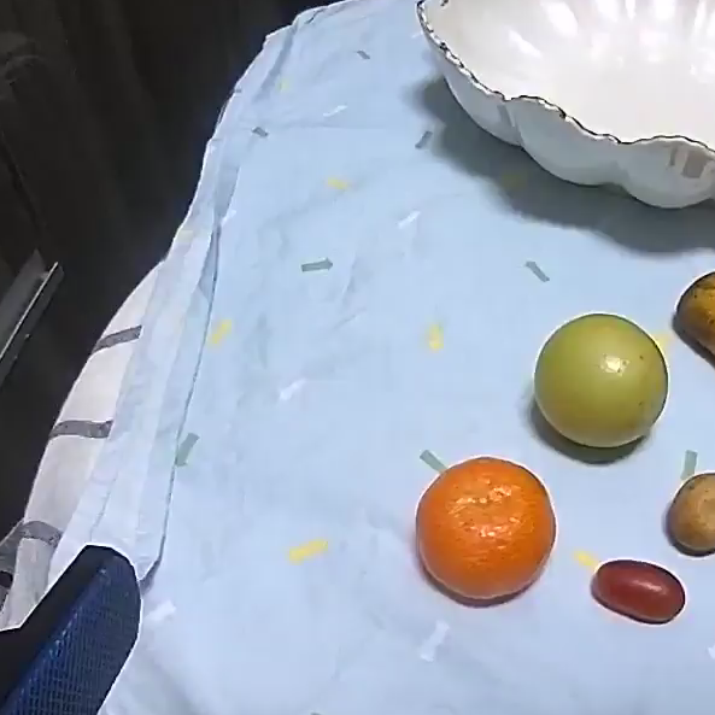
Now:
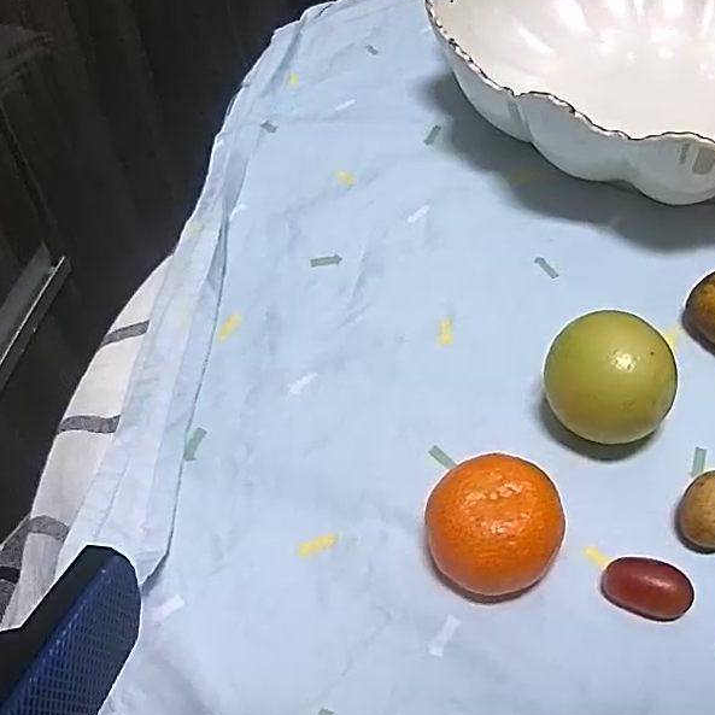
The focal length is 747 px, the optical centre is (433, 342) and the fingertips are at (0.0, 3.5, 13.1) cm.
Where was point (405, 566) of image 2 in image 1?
[396, 570]
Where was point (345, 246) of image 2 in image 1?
[336, 251]
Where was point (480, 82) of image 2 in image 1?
[471, 87]
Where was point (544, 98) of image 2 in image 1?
[535, 102]
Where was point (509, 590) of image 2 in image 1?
[500, 593]
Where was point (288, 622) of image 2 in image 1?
[280, 627]
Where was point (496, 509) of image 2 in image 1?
[485, 513]
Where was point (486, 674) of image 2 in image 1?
[478, 678]
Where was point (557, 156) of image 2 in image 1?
[548, 160]
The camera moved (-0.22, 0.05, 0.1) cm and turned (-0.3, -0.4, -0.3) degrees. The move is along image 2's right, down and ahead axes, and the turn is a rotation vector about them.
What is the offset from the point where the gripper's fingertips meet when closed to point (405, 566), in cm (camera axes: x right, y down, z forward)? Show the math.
In image 1: (396, 570)
Lens distortion: small
Without the rotation = (396, 570) rotated by (0.3, 0.4, 0.3) degrees = (400, 565)
Disparity in x = 400 − 405 = -5 px, too small to triangulate
Depth ≈ 24.5 cm
Right of the camera ≈ -0.9 cm
Down from the camera ≈ 7.6 cm
Offset = (right, down, depth) − fingertips = (-0.9, 7.6, 24.5) − (0.0, 3.5, 13.1) = (-0.9, 4.1, 11.4) cm
If I closed now, would that point be between the fingertips? no
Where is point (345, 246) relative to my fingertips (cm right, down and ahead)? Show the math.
In image 1: (336, 251)
Lens distortion: small
Without the rotation = (336, 251) rotated by (0.3, 0.4, 0.3) degrees = (342, 247)
Disparity in x = 342 − 345 = -3 px, too small to triangulate
Depth ≈ 35.0 cm
Right of the camera = (x − centre x) × depth / focal length = (345 − 433) × 35.0 / 747 = -4.1 cm
Down from the camera = (y − centre y) × depth / focal length = (246 − 342) × 35.0 / 747 = -4.5 cm
Offset = (right, down, depth) − fingertips = (-4.1, -4.5, 35.0) − (0.0, 3.5, 13.1) = (-4.1, -8.0, 21.9) cm
If I closed now, would that point be between the fingertips? no
